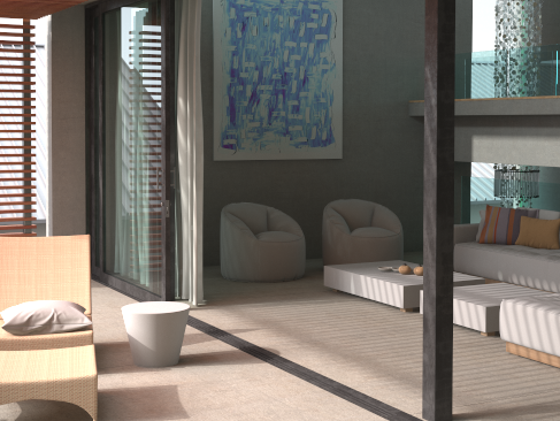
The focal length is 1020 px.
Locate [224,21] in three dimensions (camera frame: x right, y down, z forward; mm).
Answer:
(-641, -2203, 11779)

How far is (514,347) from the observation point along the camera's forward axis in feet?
23.9

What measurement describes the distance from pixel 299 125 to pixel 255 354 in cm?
535

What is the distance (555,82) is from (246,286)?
13.1ft

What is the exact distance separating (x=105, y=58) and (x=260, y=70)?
2.17m

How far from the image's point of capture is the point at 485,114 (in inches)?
457

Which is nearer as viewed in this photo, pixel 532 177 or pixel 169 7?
pixel 169 7

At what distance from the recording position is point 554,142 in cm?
1102

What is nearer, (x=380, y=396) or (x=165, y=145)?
(x=380, y=396)

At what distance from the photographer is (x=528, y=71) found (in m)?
11.2

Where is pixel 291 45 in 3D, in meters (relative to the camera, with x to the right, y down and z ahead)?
(0.14, -1.99, 12.19)

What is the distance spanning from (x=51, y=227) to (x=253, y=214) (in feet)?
7.18

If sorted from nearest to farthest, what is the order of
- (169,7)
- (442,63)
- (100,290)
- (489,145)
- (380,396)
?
(442,63) < (380,396) < (169,7) < (100,290) < (489,145)

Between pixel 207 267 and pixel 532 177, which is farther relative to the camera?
pixel 532 177

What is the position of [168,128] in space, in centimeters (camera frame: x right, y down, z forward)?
(-98, -73, 896)

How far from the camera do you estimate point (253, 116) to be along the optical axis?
12.0 m

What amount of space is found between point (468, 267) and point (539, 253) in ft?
2.79

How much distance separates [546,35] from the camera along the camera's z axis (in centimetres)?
1397

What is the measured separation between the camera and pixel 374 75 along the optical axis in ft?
41.9

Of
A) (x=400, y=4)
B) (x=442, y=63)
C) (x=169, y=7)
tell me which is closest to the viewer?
(x=442, y=63)

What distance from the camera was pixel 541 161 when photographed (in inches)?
442

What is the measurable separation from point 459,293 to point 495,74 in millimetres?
4143

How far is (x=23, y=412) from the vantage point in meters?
6.06
